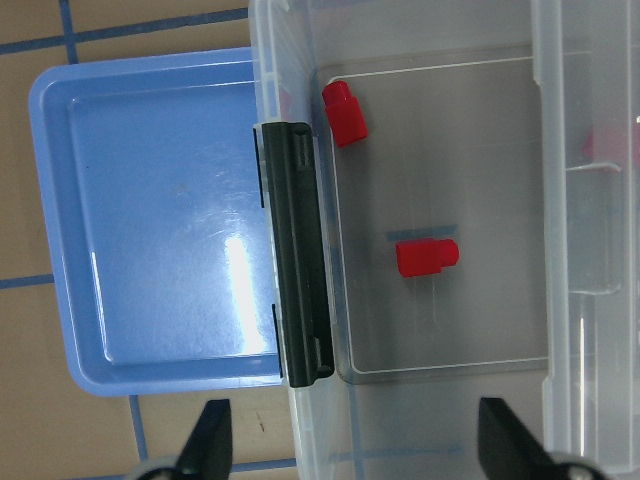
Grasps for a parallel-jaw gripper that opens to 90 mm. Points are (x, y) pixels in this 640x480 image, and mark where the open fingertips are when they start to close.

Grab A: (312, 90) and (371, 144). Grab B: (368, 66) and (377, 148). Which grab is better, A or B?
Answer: A

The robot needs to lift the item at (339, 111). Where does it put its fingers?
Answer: [[317, 124], [368, 105]]

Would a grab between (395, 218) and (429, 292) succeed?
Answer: Yes

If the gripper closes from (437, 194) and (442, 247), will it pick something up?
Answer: No

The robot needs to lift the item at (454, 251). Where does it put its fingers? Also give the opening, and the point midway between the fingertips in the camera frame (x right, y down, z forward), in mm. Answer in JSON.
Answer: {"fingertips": [[421, 228], [428, 279]], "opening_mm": 53, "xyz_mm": [102, 15, 470]}

